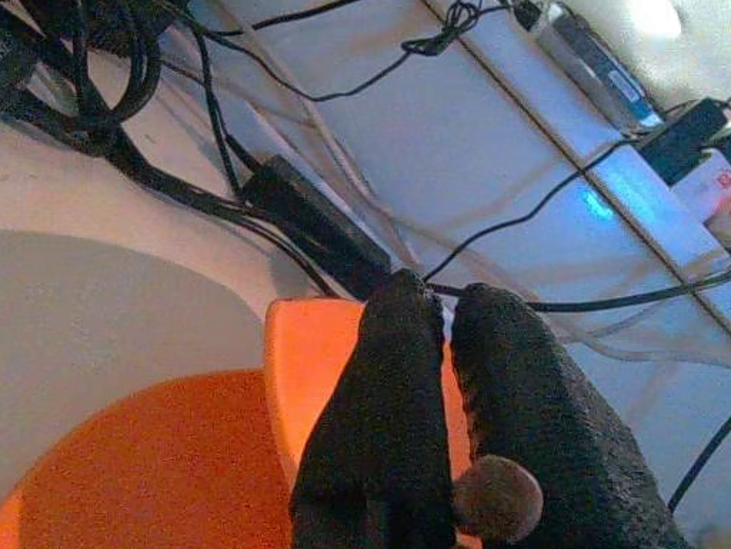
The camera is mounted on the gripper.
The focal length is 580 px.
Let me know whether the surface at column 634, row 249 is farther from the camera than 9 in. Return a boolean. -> true
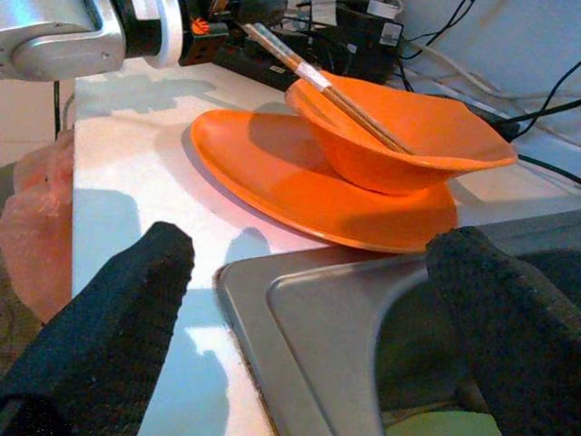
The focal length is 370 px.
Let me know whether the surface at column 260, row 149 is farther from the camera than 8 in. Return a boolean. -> true
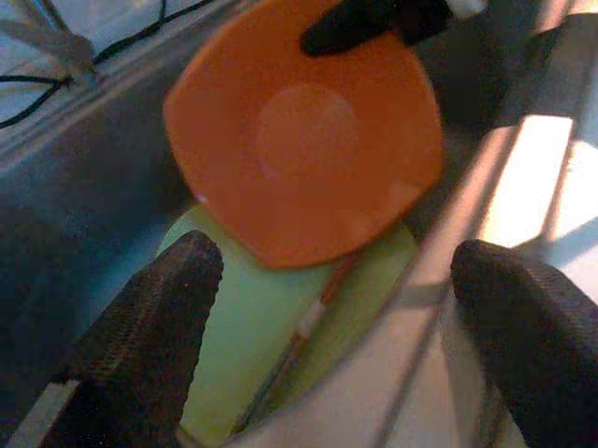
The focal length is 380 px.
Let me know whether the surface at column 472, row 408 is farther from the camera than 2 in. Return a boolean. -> true
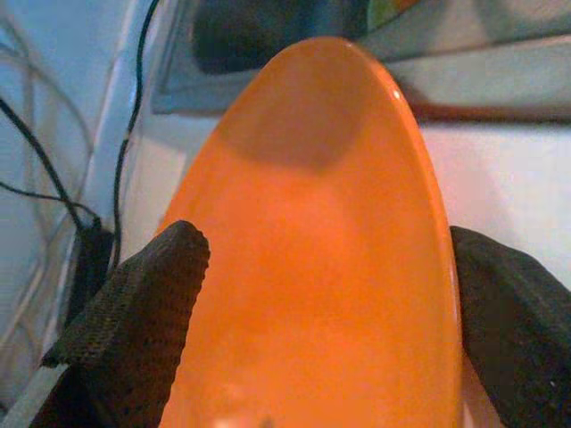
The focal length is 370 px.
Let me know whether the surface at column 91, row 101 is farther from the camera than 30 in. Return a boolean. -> false
